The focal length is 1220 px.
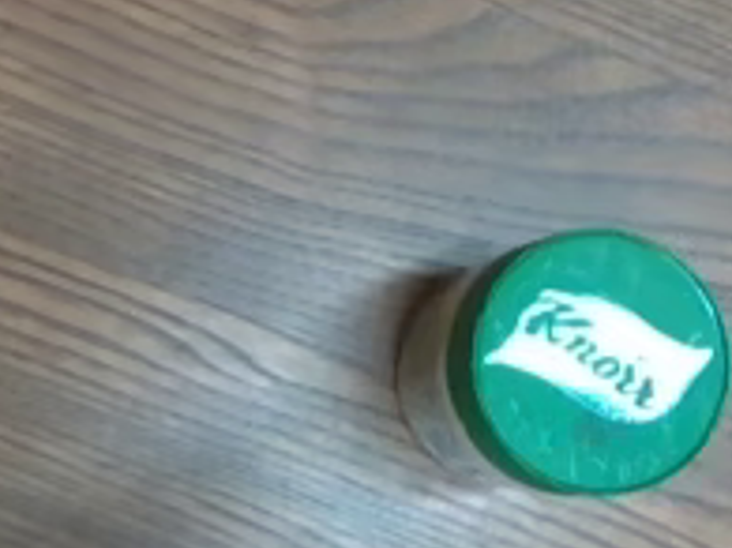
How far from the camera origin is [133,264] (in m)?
0.37

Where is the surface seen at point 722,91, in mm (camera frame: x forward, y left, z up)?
(411, -114, 58)

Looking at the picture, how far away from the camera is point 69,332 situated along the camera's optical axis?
1.185 ft

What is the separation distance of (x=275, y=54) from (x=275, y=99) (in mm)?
14

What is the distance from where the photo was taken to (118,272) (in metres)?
0.37

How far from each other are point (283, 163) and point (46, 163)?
0.07 meters

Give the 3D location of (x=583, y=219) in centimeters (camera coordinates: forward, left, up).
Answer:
(39.6, -6.8, 1.7)

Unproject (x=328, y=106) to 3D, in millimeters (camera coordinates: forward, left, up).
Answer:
(385, 13, 52)

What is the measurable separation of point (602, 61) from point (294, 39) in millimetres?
100

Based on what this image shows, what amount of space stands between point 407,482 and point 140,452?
82 mm

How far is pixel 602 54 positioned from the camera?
405mm

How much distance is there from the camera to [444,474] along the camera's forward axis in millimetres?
377

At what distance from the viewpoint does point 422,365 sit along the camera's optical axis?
1.105 ft

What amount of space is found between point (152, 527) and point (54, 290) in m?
0.08

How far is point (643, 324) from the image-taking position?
30.3 cm

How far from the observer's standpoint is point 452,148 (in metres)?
0.39

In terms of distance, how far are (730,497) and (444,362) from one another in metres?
0.14

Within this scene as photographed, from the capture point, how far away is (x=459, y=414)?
30.6 cm
